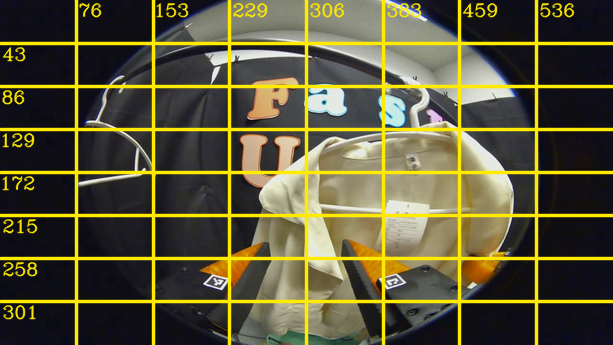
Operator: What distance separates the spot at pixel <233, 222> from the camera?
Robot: Depth: 0.870 m.
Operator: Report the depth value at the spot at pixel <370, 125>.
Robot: It's roughly 0.718 m from the lens.
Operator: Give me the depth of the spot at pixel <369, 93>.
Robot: I'd estimate 0.715 m.
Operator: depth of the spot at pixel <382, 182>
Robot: Looks like 0.161 m.
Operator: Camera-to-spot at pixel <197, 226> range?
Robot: Looks like 0.667 m.
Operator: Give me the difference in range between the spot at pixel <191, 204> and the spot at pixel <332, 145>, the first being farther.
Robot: My estimate is 0.471 m.
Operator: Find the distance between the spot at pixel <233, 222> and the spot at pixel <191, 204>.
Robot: Estimated: 0.315 m.
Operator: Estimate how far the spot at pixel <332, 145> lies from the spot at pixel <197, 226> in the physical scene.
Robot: Close to 0.896 m.
